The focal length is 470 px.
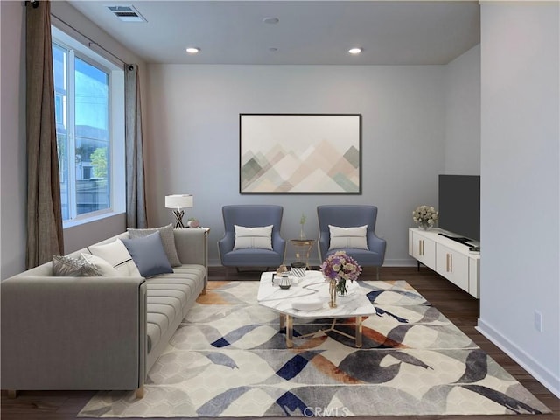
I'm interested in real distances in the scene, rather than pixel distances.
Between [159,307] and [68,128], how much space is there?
240 centimetres

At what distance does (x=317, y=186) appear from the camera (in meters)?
6.74

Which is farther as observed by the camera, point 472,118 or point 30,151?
point 472,118

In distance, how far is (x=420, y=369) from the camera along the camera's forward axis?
315cm

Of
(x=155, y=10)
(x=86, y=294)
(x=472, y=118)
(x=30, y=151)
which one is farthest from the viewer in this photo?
(x=472, y=118)

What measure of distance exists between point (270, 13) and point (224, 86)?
7.60ft

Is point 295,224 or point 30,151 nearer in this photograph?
point 30,151

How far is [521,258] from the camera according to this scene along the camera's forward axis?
3285 mm

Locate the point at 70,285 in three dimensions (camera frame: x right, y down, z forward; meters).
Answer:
(-1.19, 0.43, 2.68)

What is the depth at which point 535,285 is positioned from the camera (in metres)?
3.11

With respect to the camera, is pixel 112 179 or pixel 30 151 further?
pixel 112 179

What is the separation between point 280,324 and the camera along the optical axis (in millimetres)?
3967

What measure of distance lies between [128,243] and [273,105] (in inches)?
131

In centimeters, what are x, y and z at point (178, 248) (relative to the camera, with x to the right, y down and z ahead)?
(-106, 41, 493)

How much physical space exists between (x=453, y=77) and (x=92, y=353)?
5.64 metres

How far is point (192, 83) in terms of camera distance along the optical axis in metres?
6.63

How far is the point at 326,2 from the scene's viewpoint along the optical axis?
4176 millimetres

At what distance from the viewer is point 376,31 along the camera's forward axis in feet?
16.5

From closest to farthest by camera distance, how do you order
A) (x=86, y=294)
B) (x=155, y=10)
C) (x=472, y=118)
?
1. (x=86, y=294)
2. (x=155, y=10)
3. (x=472, y=118)

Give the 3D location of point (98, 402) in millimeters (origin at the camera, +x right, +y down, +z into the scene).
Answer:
(-1039, 1104, 2701)

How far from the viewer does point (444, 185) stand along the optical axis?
19.8 feet

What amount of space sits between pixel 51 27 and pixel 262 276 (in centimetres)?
283

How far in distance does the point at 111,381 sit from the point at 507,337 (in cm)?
277
